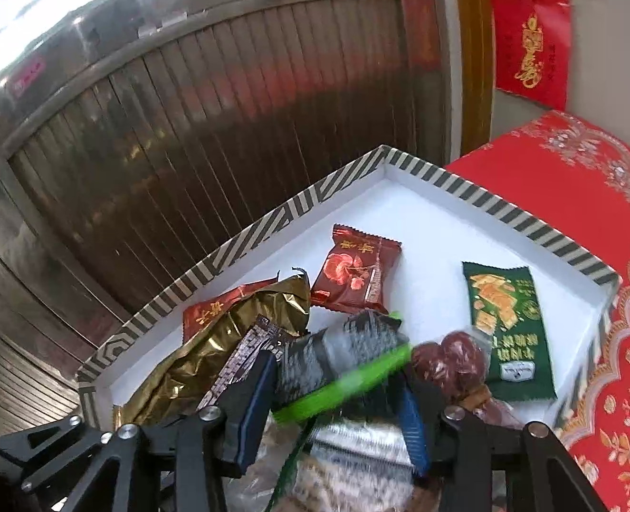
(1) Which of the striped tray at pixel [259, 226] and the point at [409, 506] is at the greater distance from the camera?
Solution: the striped tray at pixel [259, 226]
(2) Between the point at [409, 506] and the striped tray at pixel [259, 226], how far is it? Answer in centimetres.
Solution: 19.2 centimetres
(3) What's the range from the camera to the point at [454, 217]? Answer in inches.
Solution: 8.5 inches
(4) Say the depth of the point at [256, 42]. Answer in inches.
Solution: 11.5 inches
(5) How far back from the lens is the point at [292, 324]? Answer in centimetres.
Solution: 13.7 centimetres
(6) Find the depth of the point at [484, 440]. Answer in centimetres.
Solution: 5.7 centimetres
